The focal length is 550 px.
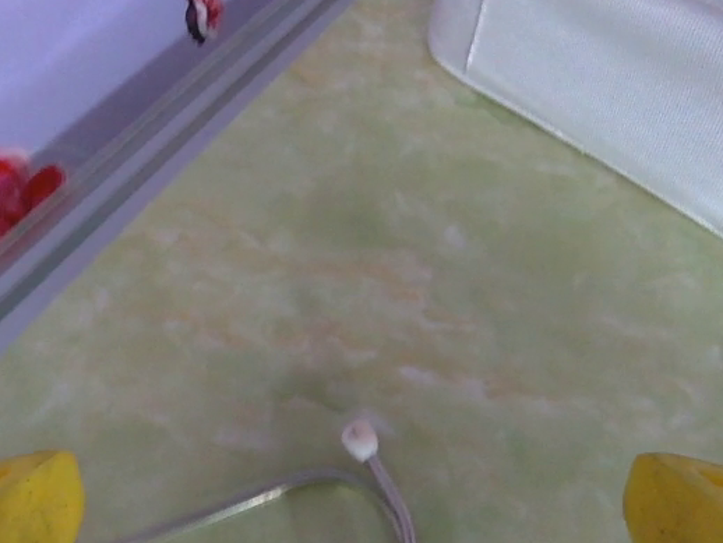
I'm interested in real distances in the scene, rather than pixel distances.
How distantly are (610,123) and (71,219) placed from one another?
263mm

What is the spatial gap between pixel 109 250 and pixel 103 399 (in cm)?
7.0

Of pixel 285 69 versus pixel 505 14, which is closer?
pixel 505 14

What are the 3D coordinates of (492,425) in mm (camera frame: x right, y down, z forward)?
(48, 57, 204)

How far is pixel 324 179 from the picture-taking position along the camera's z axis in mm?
266

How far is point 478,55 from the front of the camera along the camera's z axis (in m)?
0.29

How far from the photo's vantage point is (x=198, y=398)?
0.667ft

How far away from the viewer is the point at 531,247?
0.25m

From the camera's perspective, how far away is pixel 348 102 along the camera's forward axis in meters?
0.30

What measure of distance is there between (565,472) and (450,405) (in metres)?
0.05

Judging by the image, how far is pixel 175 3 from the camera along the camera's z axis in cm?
33.5

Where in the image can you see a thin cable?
[374,500]

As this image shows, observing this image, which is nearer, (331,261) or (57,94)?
(331,261)

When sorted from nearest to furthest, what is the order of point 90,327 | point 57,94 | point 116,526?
point 116,526 → point 90,327 → point 57,94

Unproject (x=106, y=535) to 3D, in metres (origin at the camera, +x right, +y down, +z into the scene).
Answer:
(-0.084, 0.087, 0.176)

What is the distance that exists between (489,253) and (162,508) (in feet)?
0.54

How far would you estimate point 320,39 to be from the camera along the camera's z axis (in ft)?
1.08

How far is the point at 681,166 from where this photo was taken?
0.806 feet
